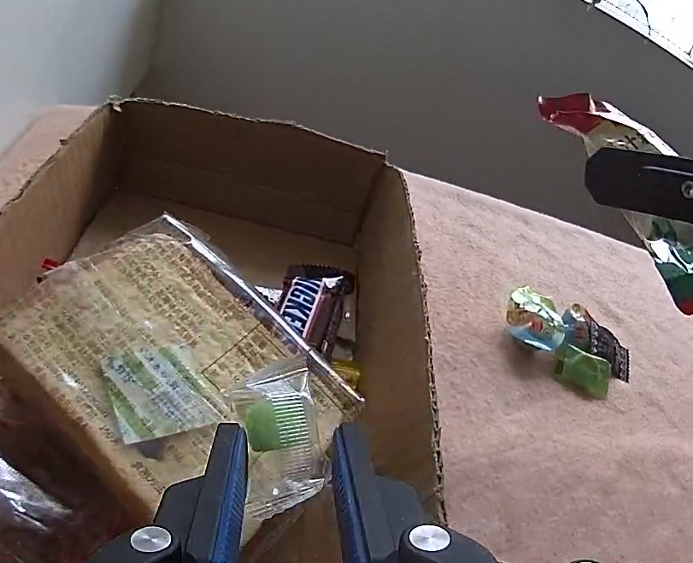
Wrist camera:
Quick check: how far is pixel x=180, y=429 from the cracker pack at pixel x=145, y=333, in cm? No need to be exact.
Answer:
approximately 3 centimeters
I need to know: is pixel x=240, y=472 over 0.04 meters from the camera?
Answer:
yes
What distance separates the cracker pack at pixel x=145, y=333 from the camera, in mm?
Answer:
approximately 154 millimeters
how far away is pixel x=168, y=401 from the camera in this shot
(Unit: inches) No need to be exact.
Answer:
approximately 6 inches
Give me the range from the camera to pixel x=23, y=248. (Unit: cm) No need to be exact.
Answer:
approximately 19 centimeters
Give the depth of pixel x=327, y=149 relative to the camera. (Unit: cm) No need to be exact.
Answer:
approximately 28 centimeters
